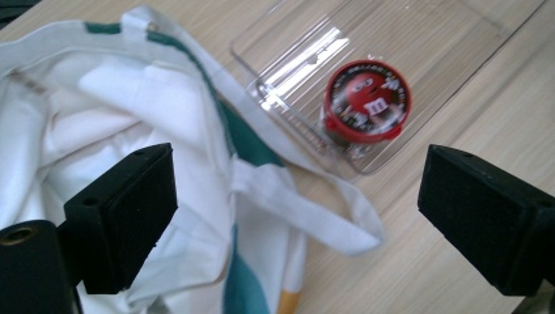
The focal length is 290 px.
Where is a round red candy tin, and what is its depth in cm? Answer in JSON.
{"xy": [367, 106], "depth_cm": 21.0}
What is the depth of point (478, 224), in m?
0.07
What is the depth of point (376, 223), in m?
0.24
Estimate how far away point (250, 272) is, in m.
0.20
